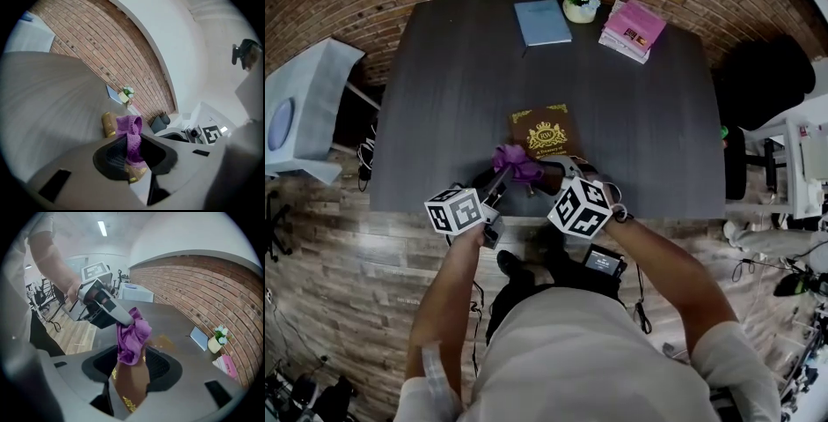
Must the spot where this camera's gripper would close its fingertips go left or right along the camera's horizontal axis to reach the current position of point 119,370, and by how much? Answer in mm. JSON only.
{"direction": "left", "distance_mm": 19}

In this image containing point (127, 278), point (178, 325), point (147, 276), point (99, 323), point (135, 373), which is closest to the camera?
point (135, 373)

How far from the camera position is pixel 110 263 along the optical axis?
277.9 centimetres

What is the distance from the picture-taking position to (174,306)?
70.1cm

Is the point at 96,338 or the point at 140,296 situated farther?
the point at 140,296

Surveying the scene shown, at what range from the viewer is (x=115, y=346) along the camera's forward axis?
89 mm

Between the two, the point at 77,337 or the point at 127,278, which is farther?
the point at 127,278

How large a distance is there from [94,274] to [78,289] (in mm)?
48

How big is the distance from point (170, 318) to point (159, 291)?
724 mm

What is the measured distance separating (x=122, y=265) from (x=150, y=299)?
3.254 metres

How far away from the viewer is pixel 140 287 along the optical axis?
1363mm

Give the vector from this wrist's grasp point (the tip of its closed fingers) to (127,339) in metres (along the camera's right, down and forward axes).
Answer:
(0.001, -0.005, 0.016)

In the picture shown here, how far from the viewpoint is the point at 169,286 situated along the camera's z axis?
0.769 m

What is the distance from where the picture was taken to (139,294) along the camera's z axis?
3.485 feet

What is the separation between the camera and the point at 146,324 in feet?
0.454

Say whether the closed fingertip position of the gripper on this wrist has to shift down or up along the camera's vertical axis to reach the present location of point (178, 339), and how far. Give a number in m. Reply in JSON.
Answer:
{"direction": "down", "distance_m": 0.071}

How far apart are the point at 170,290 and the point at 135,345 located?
937mm

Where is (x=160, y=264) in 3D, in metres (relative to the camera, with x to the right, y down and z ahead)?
(0.533, -0.955, 0.882)

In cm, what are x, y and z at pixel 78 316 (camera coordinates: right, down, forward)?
(-12.0, 0.1, 11.5)

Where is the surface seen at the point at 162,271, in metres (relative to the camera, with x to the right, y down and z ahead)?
(0.535, -0.767, 0.869)

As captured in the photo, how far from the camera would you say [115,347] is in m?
0.088

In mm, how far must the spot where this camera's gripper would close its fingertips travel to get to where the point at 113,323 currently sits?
72

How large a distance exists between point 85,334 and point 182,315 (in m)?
1.465

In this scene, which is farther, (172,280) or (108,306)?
(172,280)

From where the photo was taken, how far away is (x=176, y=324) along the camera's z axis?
0.376 metres

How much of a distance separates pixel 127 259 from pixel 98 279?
13.541 feet

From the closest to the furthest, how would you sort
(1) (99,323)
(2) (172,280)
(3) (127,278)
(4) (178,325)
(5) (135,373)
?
(5) (135,373)
(1) (99,323)
(4) (178,325)
(2) (172,280)
(3) (127,278)
